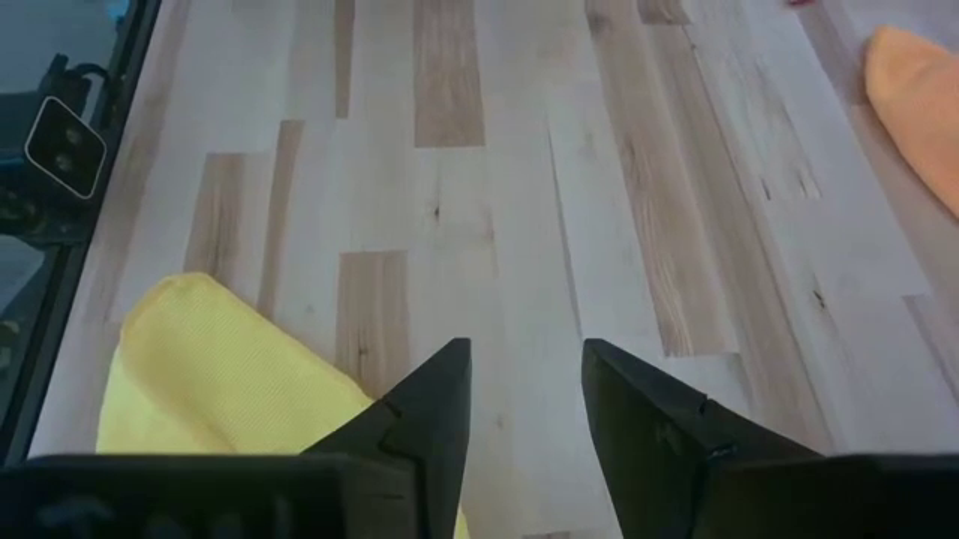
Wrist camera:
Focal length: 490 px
Question: how far should the hand go to the side and up or down to be in front of the yellow towel at (221, 390)
Roughly is fine.
Answer: 141 millimetres left / 84 millimetres down

Question: Along the gripper's pointing direction, how far is the fingertip plane from the yellow towel at (221, 390)? Roughly is fine.
Answer: 110 millimetres

Question: Can you tell how far the orange towel at (910, 66) is from the camera? Roughly is fine.
Answer: 354 millimetres

Question: L/R offset to the orange towel at (910, 66) from the tips? Roughly is fine.
Answer: 303 millimetres right

